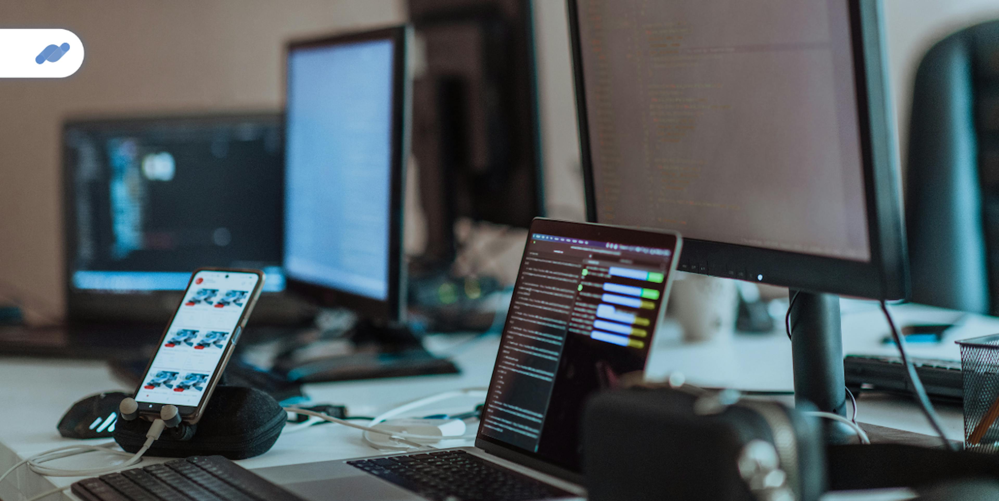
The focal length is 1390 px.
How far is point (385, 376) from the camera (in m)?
1.66
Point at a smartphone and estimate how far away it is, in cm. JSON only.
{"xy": [199, 342], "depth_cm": 137.0}
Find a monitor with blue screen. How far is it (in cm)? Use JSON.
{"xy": [346, 170], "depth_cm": 170.8}
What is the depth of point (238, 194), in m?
2.06
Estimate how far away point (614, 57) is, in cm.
133.3
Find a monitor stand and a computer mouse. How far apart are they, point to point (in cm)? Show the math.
Monitor stand: at (820, 358), depth ≈ 122.8 cm
Computer mouse: at (92, 416), depth ≈ 137.0 cm
Offset in the image plane ≈ 69.1 cm
Depth offset = 137.0 − 122.8 = 14.2 cm
Distance = √(offset in the image plane² + depth offset²) = √(69.1² + 14.2²) = 70.5 cm
